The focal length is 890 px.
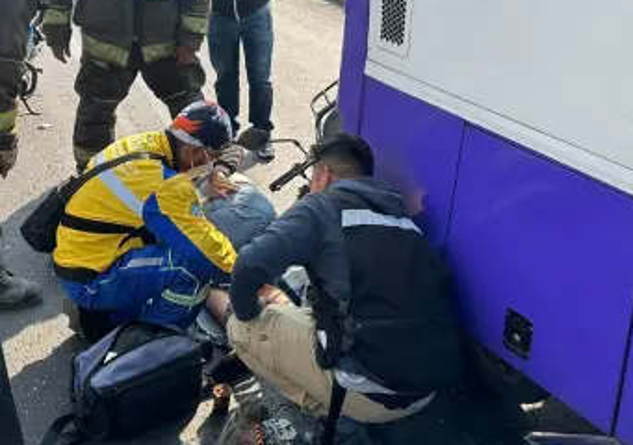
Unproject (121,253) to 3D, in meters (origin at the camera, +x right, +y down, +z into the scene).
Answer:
(-0.80, 0.13, 3.63)

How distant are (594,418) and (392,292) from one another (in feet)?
2.39

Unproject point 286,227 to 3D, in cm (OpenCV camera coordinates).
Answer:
(-10, 1, 292)

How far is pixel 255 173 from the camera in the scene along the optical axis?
6117 mm

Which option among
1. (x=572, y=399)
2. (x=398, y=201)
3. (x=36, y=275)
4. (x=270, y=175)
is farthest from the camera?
(x=270, y=175)

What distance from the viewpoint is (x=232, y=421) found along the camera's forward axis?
3.16 metres

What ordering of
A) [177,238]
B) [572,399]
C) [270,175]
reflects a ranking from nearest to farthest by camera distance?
[572,399] < [177,238] < [270,175]

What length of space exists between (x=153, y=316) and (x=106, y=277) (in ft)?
0.82

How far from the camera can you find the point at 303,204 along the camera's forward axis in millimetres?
2963

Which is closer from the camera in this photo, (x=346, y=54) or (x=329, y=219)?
(x=329, y=219)

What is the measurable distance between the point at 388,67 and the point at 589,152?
1.04m

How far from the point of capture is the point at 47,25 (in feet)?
16.8

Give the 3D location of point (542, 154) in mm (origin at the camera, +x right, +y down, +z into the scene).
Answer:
(633, -191, 2528)

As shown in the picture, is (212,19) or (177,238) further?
(212,19)

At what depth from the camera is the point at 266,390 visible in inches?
144

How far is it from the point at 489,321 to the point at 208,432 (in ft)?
3.79

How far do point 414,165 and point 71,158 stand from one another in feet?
12.4

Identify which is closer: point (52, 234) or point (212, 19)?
point (52, 234)

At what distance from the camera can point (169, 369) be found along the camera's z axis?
10.6 feet

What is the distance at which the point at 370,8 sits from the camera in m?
3.27

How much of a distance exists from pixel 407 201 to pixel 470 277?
464mm

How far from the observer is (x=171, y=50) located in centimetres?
515

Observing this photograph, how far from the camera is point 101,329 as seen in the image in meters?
3.78
